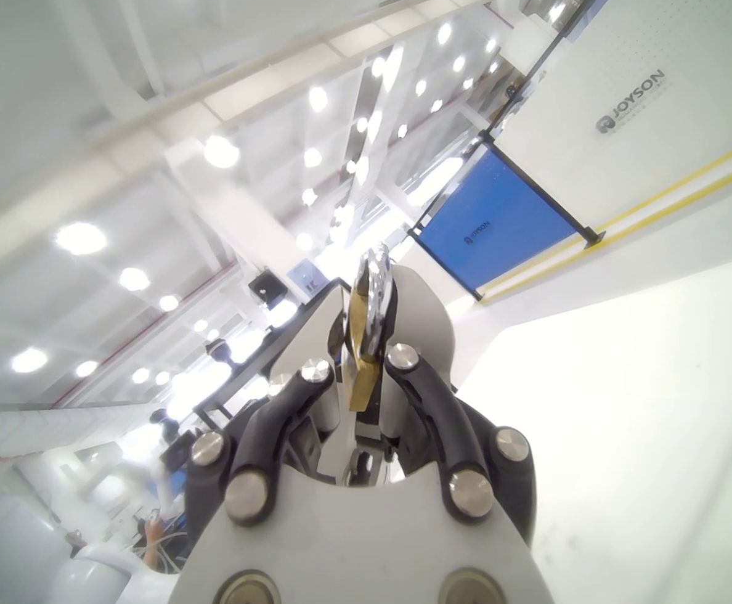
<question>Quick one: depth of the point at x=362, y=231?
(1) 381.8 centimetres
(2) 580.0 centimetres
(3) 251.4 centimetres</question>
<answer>2</answer>
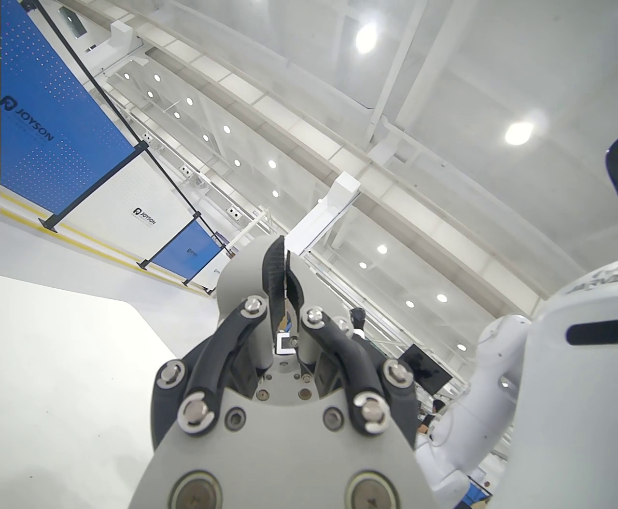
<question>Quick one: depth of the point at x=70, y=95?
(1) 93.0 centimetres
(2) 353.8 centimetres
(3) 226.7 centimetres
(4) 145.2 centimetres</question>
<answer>4</answer>
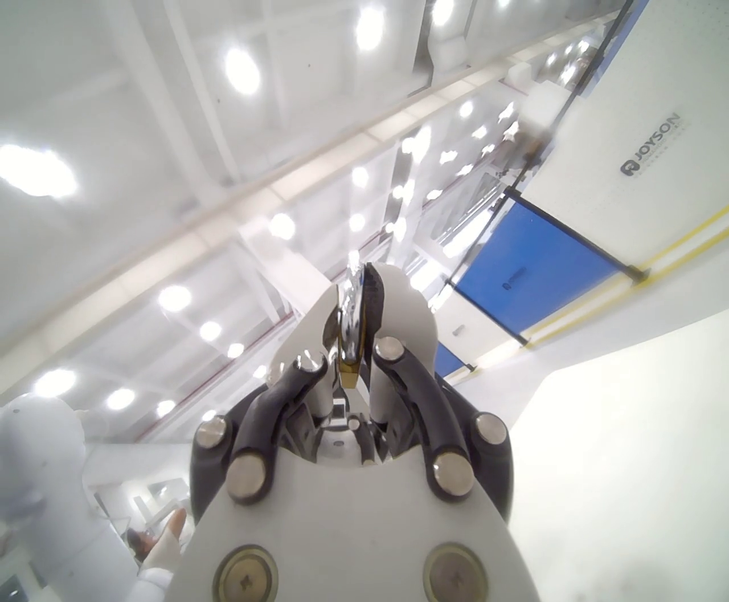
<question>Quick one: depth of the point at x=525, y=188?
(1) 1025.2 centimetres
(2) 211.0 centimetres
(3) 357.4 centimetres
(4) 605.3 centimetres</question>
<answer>2</answer>
